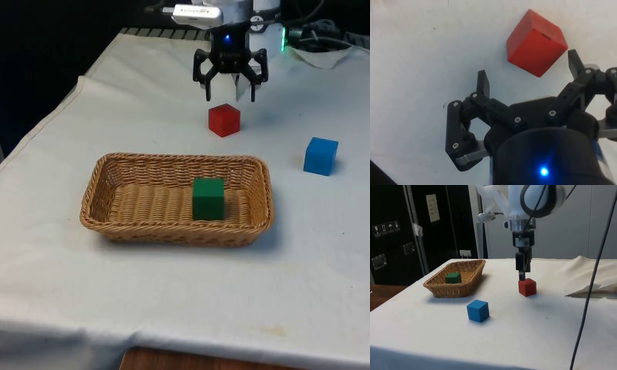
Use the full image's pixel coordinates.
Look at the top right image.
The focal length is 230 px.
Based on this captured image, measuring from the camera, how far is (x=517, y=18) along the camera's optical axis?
288 millimetres

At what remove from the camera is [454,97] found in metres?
0.379

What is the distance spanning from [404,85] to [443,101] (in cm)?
6.4

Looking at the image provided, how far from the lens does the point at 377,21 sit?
0.978ft

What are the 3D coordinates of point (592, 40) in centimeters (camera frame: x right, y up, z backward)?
(12.6, 7.2, -30.5)

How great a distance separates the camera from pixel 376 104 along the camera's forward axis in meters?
0.397

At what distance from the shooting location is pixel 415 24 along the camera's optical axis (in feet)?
0.979

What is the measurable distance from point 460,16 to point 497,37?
0.175 ft

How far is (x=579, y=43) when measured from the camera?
0.308m

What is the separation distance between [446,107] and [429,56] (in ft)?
0.329

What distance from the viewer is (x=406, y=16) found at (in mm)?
292

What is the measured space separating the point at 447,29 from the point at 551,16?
0.130 meters

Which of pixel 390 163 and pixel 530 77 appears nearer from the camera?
pixel 530 77

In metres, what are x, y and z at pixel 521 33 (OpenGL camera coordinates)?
(0.031, 0.072, -0.265)

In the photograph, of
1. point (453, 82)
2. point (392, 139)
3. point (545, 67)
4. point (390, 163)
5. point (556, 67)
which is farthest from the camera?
point (390, 163)

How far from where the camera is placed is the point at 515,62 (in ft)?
0.887

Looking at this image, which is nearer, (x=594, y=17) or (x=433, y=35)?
(x=594, y=17)

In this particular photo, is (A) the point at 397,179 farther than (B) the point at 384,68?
Yes

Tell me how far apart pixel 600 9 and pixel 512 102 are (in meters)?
0.180

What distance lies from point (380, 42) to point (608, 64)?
0.312m

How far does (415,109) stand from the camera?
0.402m

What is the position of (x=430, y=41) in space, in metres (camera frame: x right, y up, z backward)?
(-0.085, 0.074, -0.314)

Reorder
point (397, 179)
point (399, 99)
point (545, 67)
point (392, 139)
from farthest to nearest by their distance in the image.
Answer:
point (397, 179) → point (392, 139) → point (399, 99) → point (545, 67)
